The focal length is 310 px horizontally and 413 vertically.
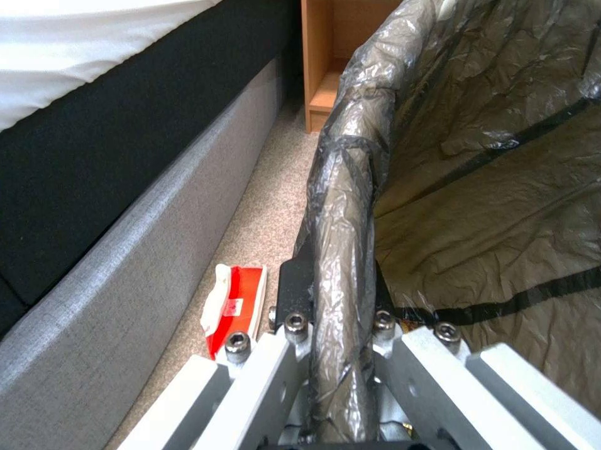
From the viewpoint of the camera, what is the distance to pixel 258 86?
736mm

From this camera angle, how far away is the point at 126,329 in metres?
0.464

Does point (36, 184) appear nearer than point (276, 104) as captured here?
Yes

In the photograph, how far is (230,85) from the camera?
2.043ft

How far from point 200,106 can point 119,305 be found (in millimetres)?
290

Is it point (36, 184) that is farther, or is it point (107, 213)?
point (107, 213)

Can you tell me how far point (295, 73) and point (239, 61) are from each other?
38.4 cm

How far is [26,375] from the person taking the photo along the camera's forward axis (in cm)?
35.3

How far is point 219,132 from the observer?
23.86 inches

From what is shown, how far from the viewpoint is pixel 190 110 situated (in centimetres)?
54.3

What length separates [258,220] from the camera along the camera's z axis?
0.696 meters

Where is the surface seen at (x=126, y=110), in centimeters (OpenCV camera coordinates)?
(-24.8, -12.2, 43.4)

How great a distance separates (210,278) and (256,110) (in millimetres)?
323

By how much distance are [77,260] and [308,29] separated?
635 mm

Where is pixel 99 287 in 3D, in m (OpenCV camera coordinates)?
(-0.277, 0.064, 0.418)

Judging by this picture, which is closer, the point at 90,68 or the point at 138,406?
the point at 90,68

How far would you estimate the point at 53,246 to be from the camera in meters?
0.383

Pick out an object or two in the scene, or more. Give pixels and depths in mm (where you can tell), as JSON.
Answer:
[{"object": "red packet", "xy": [234, 302], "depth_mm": 563}, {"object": "trash bin", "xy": [477, 180]}]
